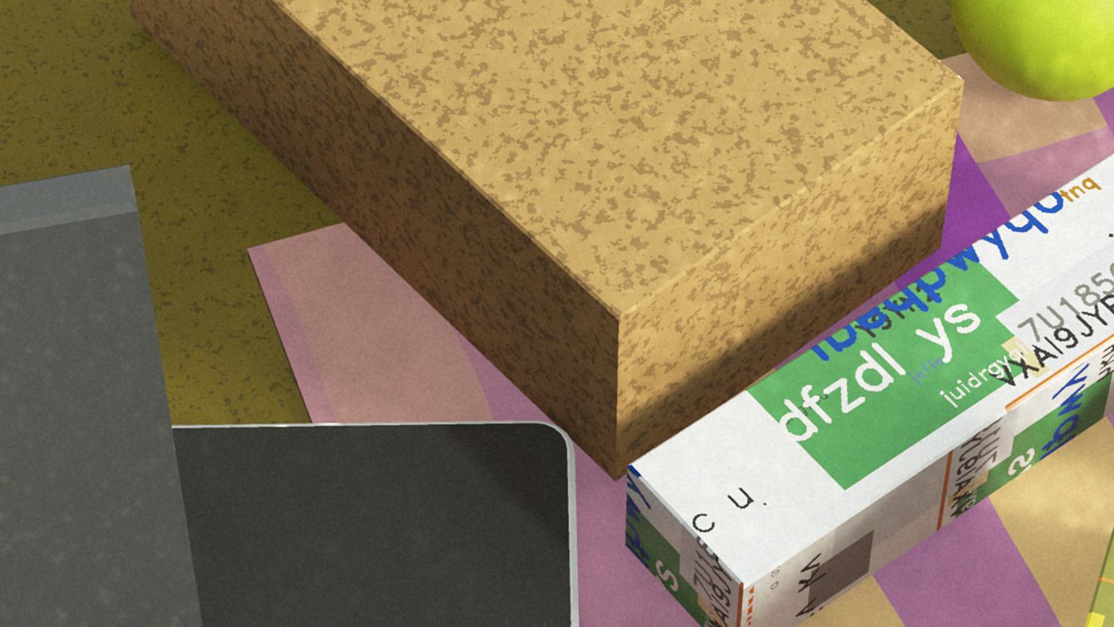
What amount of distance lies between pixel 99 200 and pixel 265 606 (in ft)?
1.508

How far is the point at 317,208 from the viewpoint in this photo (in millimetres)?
999

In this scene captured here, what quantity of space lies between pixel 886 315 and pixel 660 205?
7.0 cm

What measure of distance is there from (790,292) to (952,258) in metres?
0.044

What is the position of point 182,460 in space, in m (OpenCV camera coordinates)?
(-0.099, 0.039, 0.934)

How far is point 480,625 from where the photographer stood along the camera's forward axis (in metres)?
0.903

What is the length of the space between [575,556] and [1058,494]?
131 mm

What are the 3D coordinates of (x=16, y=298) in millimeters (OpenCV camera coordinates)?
(-72, -2, 465)

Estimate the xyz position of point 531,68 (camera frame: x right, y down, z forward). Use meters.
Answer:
(-0.007, -0.065, 0.929)

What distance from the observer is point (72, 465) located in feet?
1.634

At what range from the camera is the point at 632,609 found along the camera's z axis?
916mm

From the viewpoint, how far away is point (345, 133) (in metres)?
0.955

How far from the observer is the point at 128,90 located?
102.5 centimetres

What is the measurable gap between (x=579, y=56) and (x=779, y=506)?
5.29 inches

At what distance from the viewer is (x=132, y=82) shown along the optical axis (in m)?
1.027

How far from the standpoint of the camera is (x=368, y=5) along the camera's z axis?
3.093ft

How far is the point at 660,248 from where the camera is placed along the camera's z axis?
89.4 cm

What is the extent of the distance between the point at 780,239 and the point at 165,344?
17.8cm
